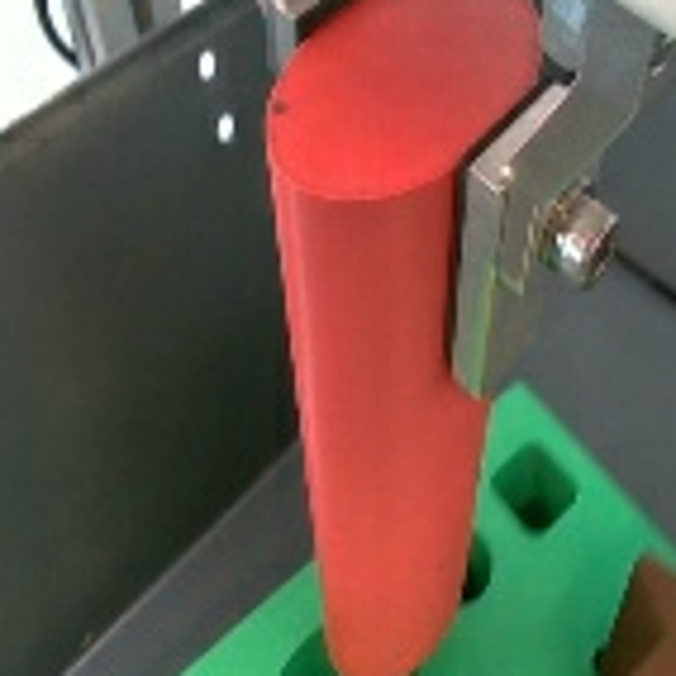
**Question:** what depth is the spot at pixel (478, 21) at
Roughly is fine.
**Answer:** Somewhere near 13 cm.

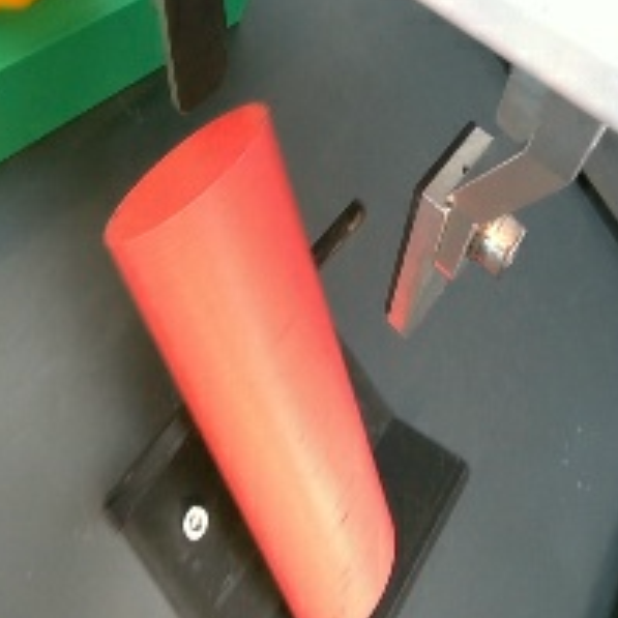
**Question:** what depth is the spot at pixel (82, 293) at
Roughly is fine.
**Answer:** Somewhere near 21 cm.

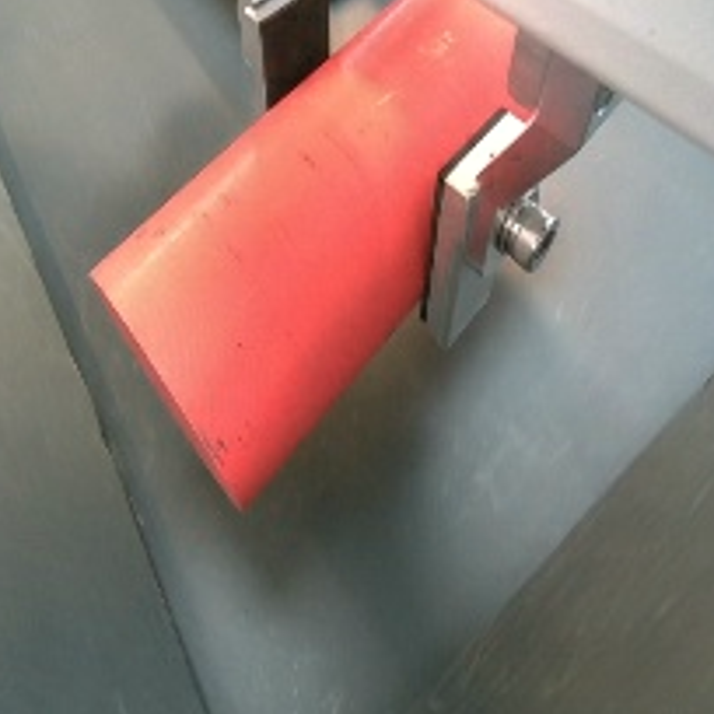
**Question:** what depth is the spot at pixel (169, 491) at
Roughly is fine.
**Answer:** Somewhere near 17 cm.

